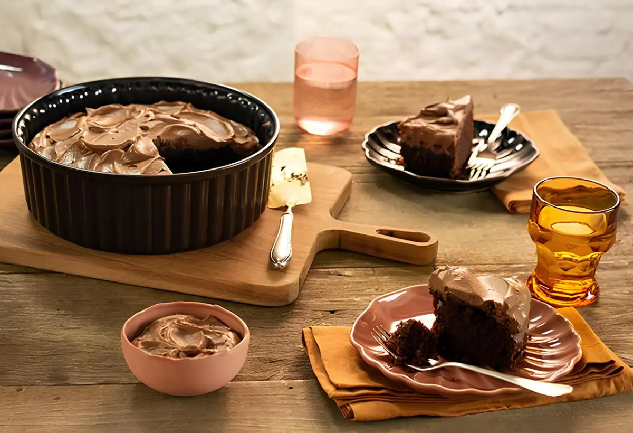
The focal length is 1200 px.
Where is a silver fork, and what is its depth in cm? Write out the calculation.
Pixel: (504, 376)
Edge pixels: (373, 338), (573, 389)
Size in pixels = √((573 − 373)² + (389 − 338)²) = 206 px
Actual size ≈ 16.3 cm
Depth = focal length × actual size ÷ size in pixels = 1200 × 16.3 ÷ 206 = 95.0 cm
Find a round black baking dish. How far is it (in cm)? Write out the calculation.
Pixel: (145, 195)
Edge pixels: (22, 176), (269, 172)
Size in pixels = √((269 − 22)² + (176 − 172)²) = 247 px
Actual size ≈ 23.0 cm
Depth = focal length × actual size ÷ size in pixels = 1200 × 23.0 ÷ 247 = 111.7 cm
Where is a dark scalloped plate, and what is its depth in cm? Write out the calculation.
Pixel: (393, 165)
Edge pixels: (365, 156), (534, 160)
Size in pixels = √((534 − 365)² + (160 − 156)²) = 169 px
Actual size ≈ 18.7 cm
Depth = focal length × actual size ÷ size in pixels = 1200 × 18.7 ÷ 169 = 132.8 cm
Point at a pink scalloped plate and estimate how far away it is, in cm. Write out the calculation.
Pixel: (418, 305)
Edge pixels: (350, 335), (579, 356)
Size in pixels = √((579 − 350)² + (356 − 335)²) = 230 px
Actual size ≈ 19.2 cm
Depth = focal length × actual size ÷ size in pixels = 1200 × 19.2 ÷ 230 = 100.2 cm
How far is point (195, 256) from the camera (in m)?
1.129
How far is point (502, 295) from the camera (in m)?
0.980
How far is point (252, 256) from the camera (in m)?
1.134
